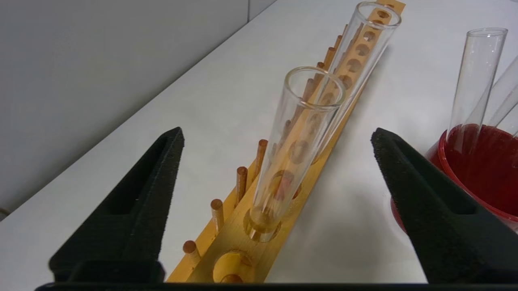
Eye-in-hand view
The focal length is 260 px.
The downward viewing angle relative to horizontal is 55 deg.
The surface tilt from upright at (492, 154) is 19 deg.
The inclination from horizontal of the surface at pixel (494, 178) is 70 deg.
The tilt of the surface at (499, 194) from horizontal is 72 deg.
